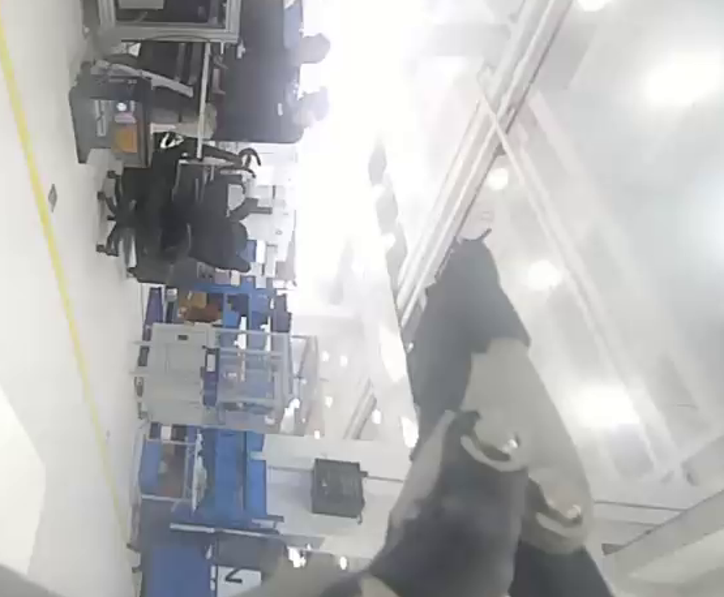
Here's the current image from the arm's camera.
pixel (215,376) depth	614.7 centimeters
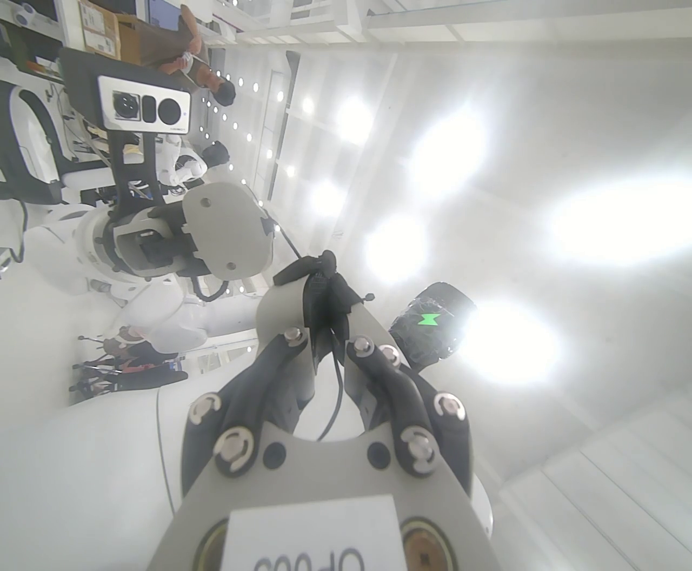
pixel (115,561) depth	23.2 centimeters
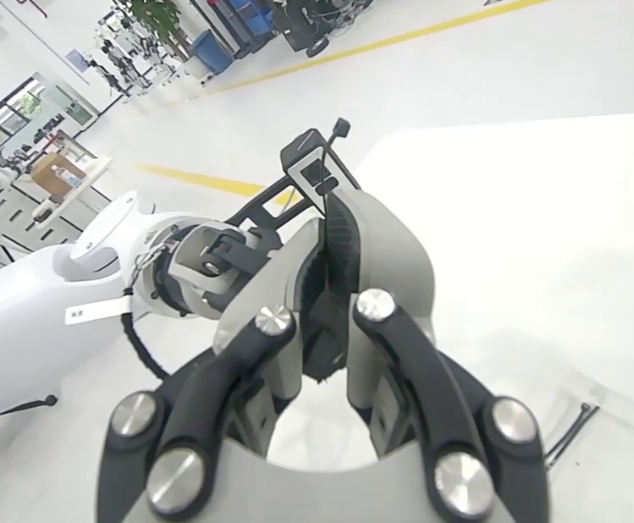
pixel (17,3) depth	518.2 centimeters
